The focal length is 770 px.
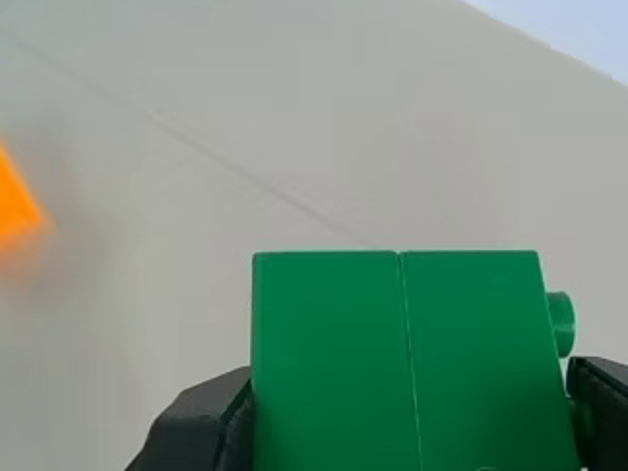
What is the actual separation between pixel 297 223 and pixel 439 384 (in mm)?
275

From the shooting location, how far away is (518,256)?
0.102 metres

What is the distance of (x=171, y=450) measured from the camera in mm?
72

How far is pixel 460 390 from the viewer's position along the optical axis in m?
0.091

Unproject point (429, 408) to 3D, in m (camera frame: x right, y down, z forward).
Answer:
(0.014, 0.021, 0.090)

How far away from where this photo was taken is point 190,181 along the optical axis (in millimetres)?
375

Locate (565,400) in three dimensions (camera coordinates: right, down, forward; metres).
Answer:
(0.031, 0.020, 0.092)

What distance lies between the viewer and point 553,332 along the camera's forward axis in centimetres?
9.6

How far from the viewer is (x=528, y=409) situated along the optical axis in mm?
91

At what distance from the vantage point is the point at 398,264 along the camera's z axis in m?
0.100

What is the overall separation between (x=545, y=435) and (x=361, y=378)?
2.3 centimetres

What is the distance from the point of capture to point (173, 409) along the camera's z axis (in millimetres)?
82

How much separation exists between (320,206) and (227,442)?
30.4 centimetres

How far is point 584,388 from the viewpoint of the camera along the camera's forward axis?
0.092 metres

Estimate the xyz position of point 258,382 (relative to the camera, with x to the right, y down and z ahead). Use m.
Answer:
(-0.007, 0.018, 0.092)
